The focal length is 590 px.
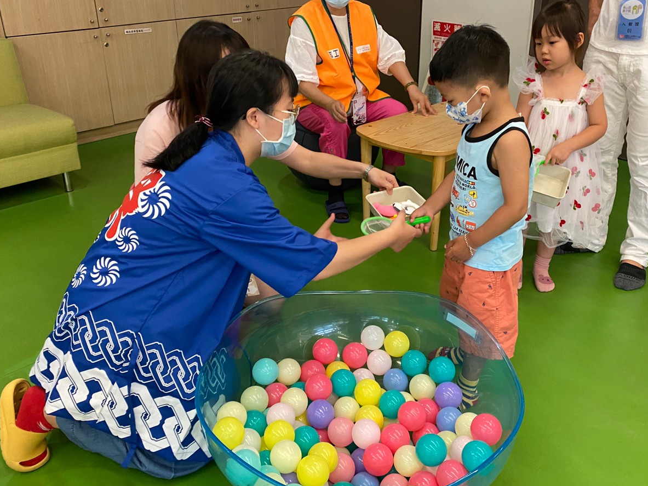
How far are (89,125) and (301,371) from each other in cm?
336

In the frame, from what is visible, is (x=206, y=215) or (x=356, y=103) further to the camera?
(x=356, y=103)

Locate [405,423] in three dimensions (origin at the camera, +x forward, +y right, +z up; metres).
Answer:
(1.74, 0.24, -0.53)

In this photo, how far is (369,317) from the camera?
2.00 meters

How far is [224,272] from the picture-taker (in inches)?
61.7

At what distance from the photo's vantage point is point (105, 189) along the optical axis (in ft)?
12.1

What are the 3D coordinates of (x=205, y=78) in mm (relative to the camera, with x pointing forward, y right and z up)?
(1980, -400, 558)

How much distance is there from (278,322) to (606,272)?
5.14 ft

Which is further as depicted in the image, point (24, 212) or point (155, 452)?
point (24, 212)

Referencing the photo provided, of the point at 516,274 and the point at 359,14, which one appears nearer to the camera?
the point at 516,274

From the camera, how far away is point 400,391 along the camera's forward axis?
1871 millimetres

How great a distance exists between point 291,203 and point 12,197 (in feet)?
5.64

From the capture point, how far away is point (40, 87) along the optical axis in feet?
13.8

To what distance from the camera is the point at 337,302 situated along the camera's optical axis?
199 cm

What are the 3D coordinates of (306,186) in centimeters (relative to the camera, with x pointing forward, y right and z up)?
(366, -11, 36)

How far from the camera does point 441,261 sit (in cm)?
277

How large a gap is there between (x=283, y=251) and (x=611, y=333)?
1.45 m

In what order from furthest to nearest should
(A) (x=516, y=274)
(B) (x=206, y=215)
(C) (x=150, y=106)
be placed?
(C) (x=150, y=106) → (A) (x=516, y=274) → (B) (x=206, y=215)

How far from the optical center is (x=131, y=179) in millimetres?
3848

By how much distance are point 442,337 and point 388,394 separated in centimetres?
25

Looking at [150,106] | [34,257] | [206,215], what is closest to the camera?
[206,215]

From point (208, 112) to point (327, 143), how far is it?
165cm

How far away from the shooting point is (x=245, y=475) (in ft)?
4.50
